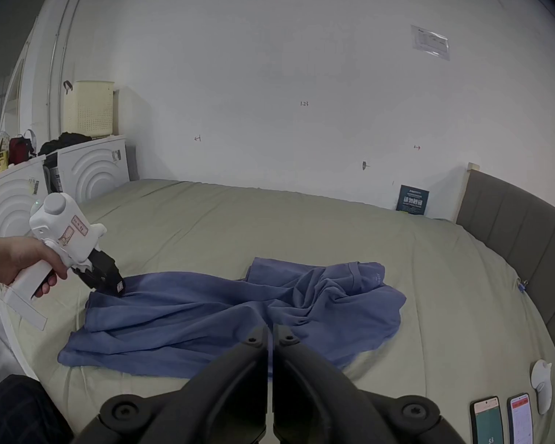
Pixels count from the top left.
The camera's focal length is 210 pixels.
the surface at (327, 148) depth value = 102.9 cm
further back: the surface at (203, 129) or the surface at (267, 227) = the surface at (203, 129)
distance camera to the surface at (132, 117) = 123.6 cm
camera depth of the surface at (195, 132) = 117.2 cm
